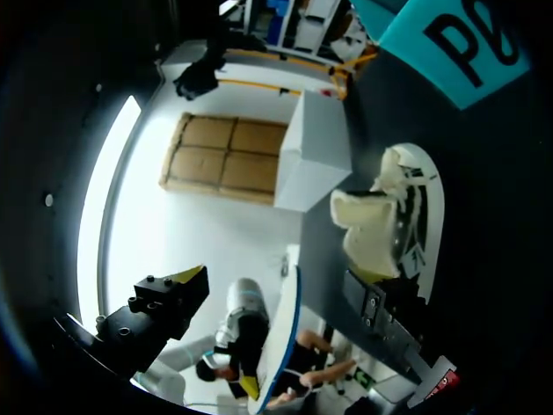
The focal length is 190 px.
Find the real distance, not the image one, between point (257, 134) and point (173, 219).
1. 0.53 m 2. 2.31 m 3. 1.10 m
3

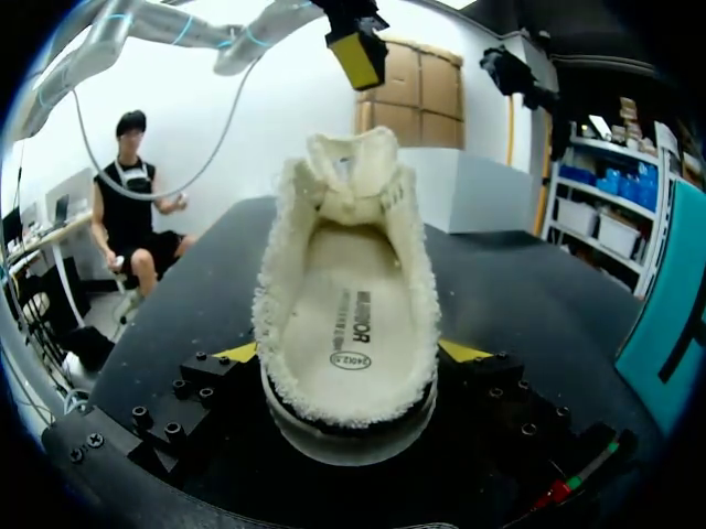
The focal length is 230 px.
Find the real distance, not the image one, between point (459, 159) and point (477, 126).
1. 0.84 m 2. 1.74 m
2

